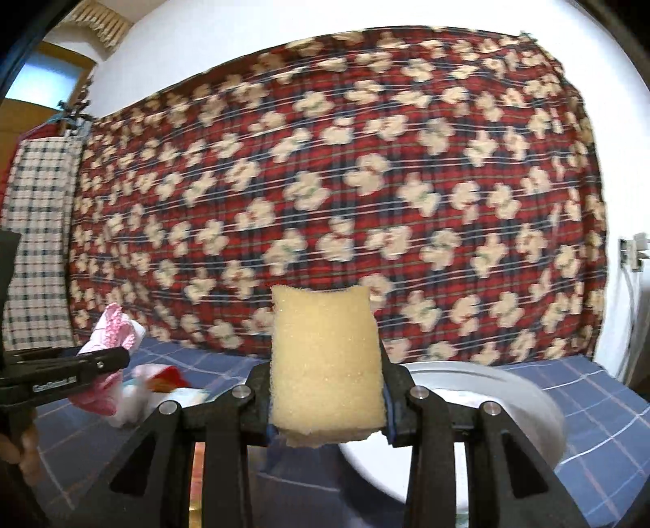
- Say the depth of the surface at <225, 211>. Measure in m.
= 0.449
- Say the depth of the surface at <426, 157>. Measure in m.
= 0.384
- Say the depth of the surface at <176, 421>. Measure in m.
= 0.058
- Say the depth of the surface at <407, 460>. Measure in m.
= 0.174
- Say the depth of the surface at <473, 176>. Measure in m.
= 0.381
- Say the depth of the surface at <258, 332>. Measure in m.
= 0.476
